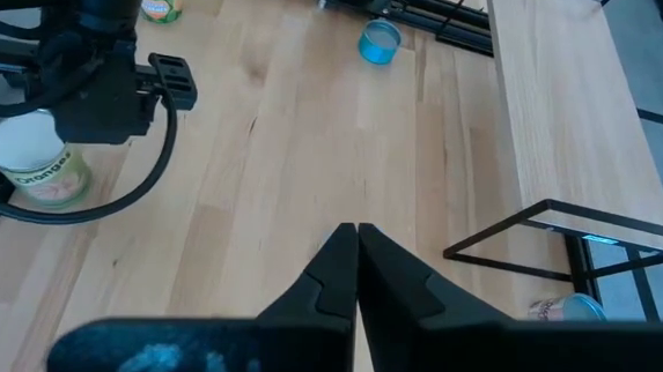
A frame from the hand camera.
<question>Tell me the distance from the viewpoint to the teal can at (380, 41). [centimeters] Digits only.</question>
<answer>59.3</answer>
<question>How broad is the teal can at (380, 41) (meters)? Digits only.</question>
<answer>0.061</answer>
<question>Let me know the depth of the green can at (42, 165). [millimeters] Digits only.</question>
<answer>325</answer>
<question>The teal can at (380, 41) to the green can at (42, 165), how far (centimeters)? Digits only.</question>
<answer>48.6</answer>
